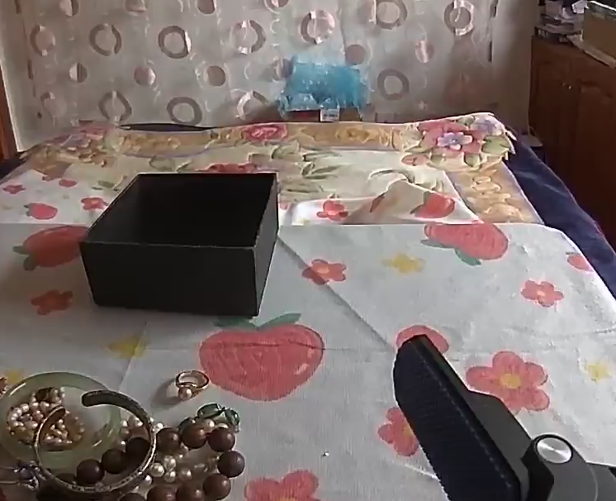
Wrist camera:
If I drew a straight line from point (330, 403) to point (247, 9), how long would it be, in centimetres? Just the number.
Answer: 202.0
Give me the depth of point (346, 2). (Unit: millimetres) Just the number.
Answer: 1975
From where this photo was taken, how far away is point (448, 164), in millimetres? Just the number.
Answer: 1310
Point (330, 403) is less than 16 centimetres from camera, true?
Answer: no
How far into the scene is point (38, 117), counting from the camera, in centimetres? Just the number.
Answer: 215.0
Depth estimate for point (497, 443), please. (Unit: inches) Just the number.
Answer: 3.0
